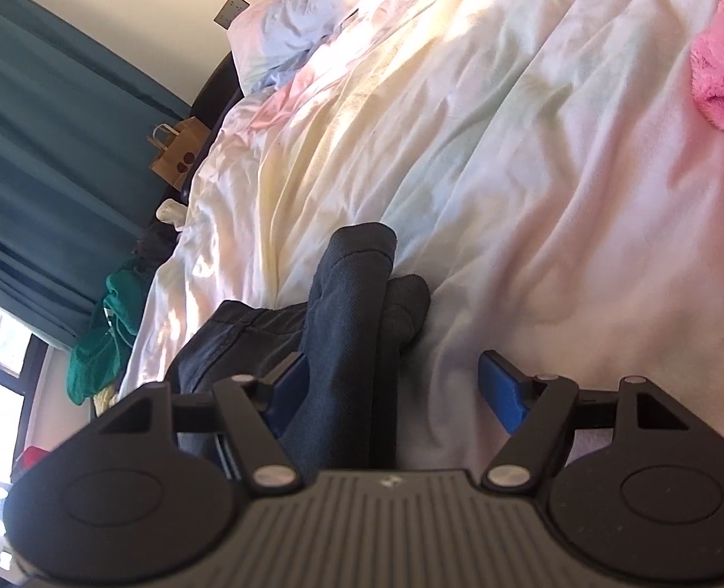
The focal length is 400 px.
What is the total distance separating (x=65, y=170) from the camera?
1353mm

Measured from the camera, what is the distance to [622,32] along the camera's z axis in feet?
0.493

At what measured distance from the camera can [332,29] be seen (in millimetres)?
622

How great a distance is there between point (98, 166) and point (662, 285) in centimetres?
195.9

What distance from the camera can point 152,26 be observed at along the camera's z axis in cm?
129.5

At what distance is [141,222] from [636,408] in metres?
1.872

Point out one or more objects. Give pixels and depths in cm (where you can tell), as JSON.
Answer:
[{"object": "duvet", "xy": [574, 212], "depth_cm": 14.7}, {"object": "dark navy fabric garment", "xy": [348, 330]}]

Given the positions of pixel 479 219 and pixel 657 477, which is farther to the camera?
pixel 479 219

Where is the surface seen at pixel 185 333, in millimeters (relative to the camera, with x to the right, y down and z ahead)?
(-229, 54, 486)

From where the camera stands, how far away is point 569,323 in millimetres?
136

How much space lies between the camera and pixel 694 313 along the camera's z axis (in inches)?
3.84

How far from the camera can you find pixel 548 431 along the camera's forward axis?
0.070 meters

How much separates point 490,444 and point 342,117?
353mm

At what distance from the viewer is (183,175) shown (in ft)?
4.973

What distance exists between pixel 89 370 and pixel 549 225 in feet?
5.162

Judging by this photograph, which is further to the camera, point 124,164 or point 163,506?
point 124,164

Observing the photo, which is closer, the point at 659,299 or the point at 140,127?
the point at 659,299

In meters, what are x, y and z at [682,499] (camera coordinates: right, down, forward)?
(0.048, 0.033, 0.041)
